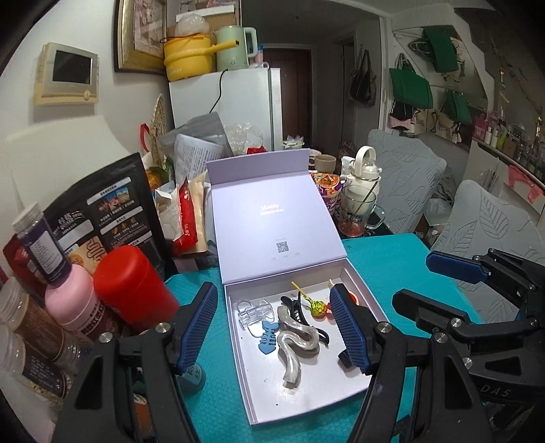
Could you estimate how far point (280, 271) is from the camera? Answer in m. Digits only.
0.340
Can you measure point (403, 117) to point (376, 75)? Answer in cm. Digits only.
49.5
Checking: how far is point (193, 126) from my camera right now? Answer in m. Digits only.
0.473
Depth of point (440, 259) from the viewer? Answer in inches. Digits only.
5.0
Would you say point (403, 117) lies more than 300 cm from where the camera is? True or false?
false
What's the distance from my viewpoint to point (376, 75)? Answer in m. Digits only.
1.385
